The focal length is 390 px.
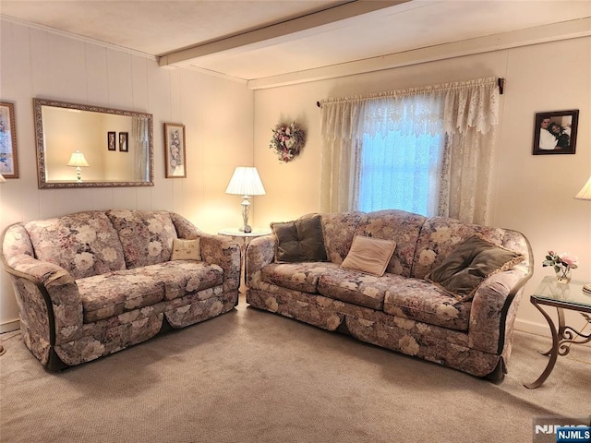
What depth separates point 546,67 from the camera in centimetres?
310

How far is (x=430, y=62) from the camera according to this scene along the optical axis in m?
3.66

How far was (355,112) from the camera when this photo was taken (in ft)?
13.5

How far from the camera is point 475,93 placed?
3365 millimetres

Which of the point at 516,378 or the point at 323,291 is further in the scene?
the point at 323,291

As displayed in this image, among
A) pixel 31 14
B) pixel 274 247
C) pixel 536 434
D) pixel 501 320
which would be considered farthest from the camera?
pixel 274 247

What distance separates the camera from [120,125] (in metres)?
3.74

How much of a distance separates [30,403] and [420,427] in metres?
2.14

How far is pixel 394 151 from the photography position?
392cm

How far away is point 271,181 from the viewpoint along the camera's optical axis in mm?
5020

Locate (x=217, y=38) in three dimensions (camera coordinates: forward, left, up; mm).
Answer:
(3428, 678, 1592)

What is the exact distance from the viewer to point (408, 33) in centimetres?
318

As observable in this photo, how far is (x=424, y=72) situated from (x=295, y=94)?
154 centimetres

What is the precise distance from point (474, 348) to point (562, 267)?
2.67ft

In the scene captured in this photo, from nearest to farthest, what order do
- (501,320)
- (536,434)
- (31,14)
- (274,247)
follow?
(536,434), (501,320), (31,14), (274,247)

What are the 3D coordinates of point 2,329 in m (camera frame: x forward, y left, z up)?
(3.14, 2.34, -0.86)

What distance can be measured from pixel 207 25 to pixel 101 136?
1423mm

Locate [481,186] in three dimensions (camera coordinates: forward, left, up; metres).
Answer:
(3.46, -1.63, 0.30)

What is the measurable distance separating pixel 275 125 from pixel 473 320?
330 centimetres

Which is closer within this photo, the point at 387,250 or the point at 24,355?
the point at 24,355

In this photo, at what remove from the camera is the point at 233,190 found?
4.36m

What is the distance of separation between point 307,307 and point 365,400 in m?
1.14

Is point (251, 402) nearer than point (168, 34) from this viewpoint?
Yes
